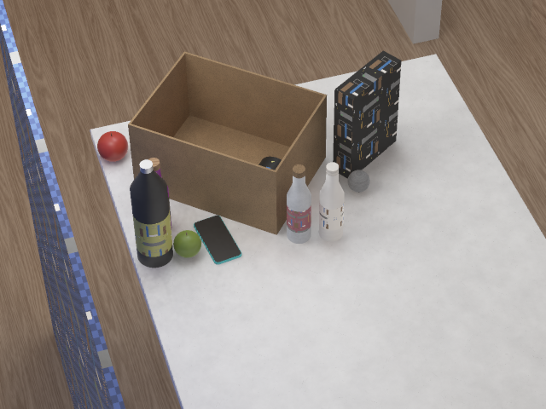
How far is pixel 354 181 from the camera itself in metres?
3.814

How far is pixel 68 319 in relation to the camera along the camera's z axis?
11.715 ft

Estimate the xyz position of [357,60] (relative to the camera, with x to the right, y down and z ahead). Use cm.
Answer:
(30.3, -51.6, 541.9)

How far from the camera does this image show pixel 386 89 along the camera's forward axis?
3787mm

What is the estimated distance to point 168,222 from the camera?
360.8cm

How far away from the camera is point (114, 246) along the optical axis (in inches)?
189.48

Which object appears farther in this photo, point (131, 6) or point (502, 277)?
point (131, 6)

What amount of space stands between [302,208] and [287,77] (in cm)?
177.5

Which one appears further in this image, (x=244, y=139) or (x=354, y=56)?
(x=354, y=56)

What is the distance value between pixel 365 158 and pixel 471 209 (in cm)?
30.2

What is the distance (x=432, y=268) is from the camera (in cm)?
367.1

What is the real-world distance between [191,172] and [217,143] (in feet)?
0.861

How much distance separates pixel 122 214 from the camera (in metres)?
3.808

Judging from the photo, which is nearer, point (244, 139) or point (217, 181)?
point (217, 181)

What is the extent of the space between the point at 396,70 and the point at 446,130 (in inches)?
11.95

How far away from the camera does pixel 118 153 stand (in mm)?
3894

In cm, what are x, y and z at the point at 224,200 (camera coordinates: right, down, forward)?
(-11.9, -0.9, 375.0)
